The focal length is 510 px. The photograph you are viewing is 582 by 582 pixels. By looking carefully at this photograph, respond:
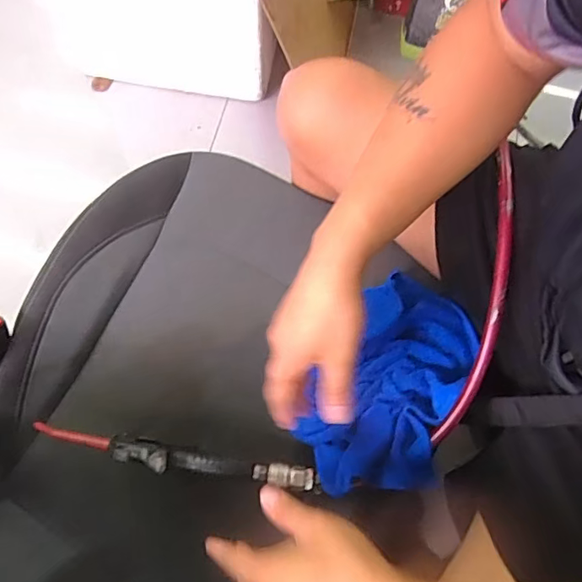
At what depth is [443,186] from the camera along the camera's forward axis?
1.339 ft

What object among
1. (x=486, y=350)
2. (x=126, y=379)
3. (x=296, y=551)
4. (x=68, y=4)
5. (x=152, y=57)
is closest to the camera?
(x=296, y=551)

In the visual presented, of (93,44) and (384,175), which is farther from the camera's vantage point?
(93,44)

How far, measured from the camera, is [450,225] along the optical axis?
1.859ft

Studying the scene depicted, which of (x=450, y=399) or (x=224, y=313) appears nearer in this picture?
(x=450, y=399)

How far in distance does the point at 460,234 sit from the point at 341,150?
173 millimetres

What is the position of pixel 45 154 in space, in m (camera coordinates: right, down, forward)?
(-0.548, -0.305, 1.142)

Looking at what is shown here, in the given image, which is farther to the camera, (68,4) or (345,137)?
(68,4)

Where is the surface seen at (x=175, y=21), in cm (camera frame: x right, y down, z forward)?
(-21.3, -49.5, 93.8)

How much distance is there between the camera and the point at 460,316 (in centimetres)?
56.7

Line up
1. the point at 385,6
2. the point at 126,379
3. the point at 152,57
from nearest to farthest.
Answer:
the point at 126,379 < the point at 152,57 < the point at 385,6

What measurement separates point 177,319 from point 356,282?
0.266m

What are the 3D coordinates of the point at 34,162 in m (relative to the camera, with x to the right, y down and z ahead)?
(-0.572, -0.287, 1.137)

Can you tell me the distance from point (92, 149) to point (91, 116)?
2.92 inches

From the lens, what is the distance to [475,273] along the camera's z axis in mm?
583

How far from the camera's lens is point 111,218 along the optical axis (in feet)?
1.968

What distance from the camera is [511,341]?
1.666 ft

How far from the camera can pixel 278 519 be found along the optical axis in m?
0.412

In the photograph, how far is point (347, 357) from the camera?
0.413 metres

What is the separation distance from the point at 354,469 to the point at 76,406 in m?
0.312

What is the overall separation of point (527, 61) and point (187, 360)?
0.439m

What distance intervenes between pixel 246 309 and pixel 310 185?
16.8 cm

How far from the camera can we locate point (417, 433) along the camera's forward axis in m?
0.505
